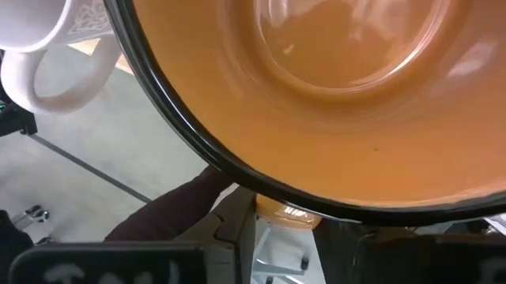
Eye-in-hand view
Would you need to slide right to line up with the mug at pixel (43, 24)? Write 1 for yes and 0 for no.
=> 0
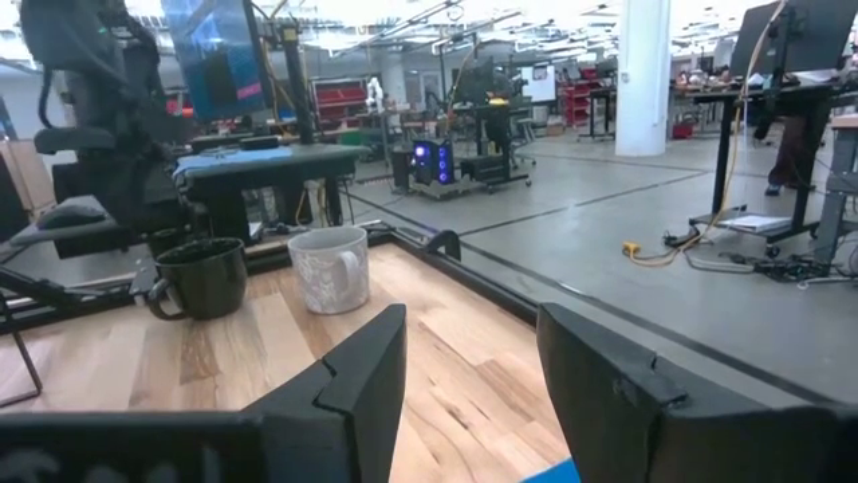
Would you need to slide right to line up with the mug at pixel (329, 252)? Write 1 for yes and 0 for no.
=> 0
